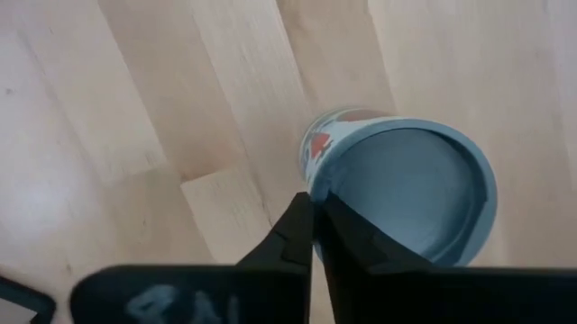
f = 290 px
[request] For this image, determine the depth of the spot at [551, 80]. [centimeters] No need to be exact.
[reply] 17 centimetres
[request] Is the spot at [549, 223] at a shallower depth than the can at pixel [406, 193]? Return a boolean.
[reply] False
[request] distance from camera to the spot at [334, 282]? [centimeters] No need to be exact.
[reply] 8 centimetres
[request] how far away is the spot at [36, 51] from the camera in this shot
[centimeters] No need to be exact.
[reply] 16 centimetres
